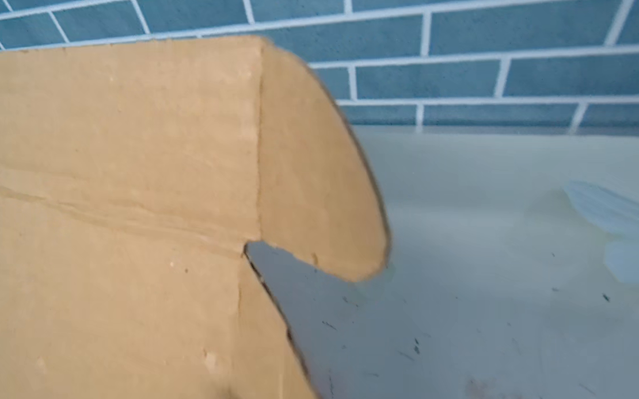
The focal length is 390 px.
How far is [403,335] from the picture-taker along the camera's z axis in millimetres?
263

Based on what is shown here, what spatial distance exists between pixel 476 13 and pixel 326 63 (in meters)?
0.128

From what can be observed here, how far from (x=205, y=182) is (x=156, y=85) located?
0.025 meters

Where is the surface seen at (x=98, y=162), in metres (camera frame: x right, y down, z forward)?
(-0.063, -0.010, 0.102)

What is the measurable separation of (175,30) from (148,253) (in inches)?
14.76

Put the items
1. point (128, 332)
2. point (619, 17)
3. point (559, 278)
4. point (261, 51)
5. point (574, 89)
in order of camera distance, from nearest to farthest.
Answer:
point (261, 51) → point (128, 332) → point (559, 278) → point (619, 17) → point (574, 89)

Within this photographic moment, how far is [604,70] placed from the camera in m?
0.362

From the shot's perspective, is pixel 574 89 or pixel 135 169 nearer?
pixel 135 169

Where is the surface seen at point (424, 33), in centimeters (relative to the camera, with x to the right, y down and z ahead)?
(8.4, -12.9, 36.6)

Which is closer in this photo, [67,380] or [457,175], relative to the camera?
[67,380]

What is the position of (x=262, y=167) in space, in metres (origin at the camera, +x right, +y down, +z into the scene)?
(-0.012, -0.006, 0.082)

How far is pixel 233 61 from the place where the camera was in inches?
3.22

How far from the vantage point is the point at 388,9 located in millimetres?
358

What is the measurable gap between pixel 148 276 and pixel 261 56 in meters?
0.063

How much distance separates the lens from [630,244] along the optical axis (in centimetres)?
29.5

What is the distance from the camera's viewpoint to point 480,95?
0.395 m

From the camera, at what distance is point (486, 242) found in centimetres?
30.6

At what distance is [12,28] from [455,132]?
540mm

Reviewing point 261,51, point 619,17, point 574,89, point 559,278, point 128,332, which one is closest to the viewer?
point 261,51

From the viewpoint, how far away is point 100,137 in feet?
0.329

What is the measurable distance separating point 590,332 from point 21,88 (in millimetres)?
308

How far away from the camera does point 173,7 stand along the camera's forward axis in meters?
0.392

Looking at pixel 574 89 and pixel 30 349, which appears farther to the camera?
pixel 574 89
